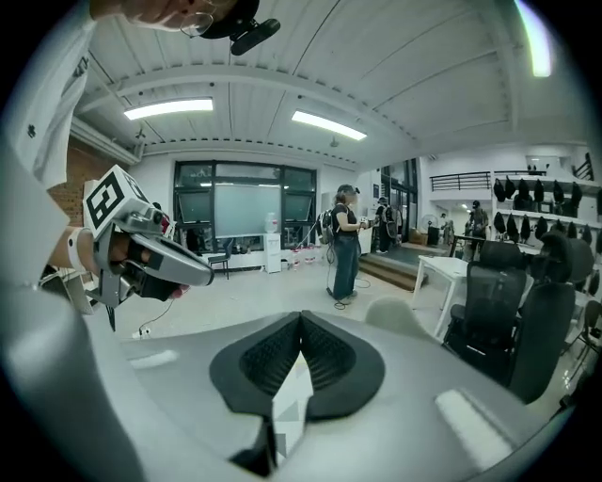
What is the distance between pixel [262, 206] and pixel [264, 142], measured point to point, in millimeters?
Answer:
1499
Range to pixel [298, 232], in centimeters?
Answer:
395
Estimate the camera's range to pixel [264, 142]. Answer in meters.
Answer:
2.72
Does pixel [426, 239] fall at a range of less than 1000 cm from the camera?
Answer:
yes
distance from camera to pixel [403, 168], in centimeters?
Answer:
501
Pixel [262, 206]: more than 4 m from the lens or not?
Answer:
no
